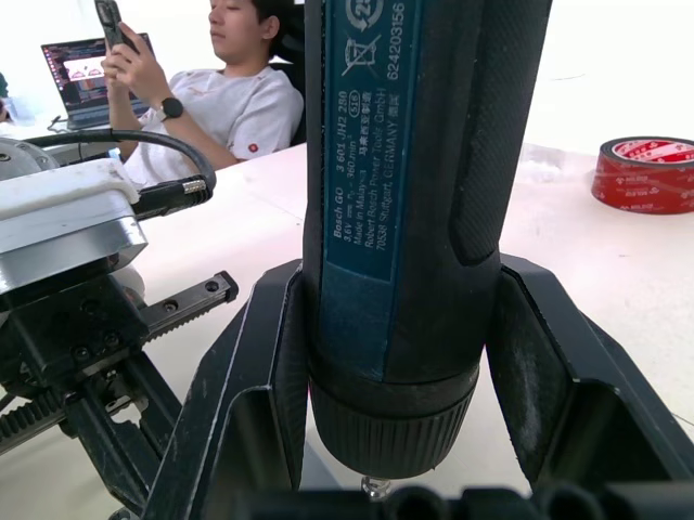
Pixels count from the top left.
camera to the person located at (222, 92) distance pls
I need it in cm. 96.8
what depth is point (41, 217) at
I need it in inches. 4.3
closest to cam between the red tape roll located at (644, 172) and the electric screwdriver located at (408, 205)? electric screwdriver
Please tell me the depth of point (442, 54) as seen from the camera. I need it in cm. 5.6
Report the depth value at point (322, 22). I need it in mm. 59
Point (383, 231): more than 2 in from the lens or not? yes
